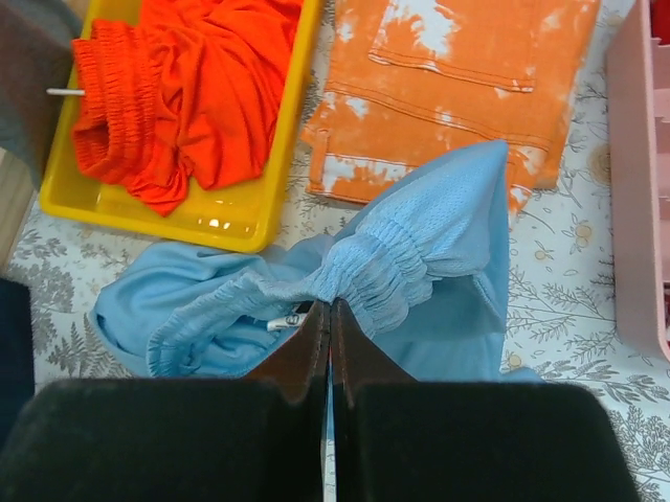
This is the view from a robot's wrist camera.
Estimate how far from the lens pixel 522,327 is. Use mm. 365
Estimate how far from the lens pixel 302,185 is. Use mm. 421
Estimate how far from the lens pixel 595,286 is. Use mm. 357
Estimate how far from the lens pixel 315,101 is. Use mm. 424
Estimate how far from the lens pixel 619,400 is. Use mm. 343
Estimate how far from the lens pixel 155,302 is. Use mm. 366
